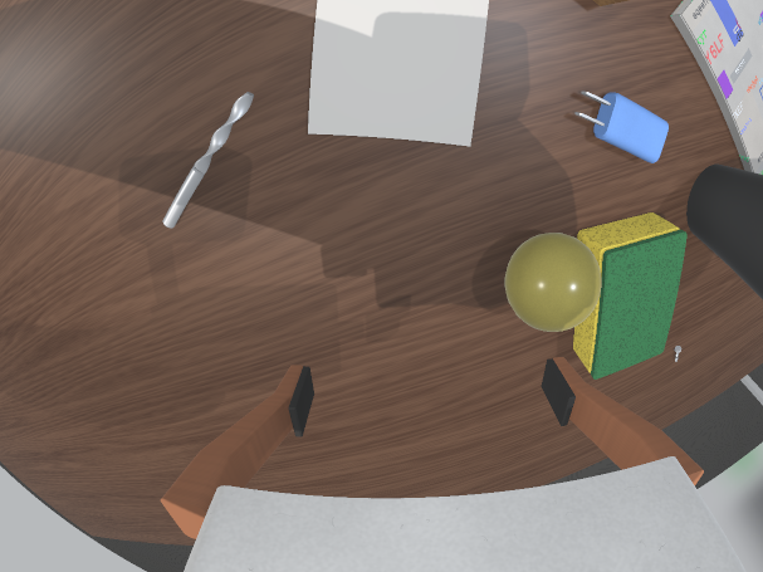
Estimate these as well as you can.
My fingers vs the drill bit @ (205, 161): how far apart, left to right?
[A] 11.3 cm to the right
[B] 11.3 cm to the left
[B] 11.3 cm to the left
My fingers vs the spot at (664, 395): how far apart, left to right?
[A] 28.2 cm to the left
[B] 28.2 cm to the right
[B] 28.2 cm to the right
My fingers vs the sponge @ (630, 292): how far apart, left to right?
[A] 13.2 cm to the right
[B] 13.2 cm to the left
[A] 13.2 cm to the right
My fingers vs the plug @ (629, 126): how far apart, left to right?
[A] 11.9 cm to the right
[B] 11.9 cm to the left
[A] 11.9 cm to the right
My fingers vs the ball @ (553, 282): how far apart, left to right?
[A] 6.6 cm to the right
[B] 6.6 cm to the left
[A] 6.6 cm to the right
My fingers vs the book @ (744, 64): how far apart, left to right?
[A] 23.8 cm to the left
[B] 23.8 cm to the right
[B] 23.8 cm to the right
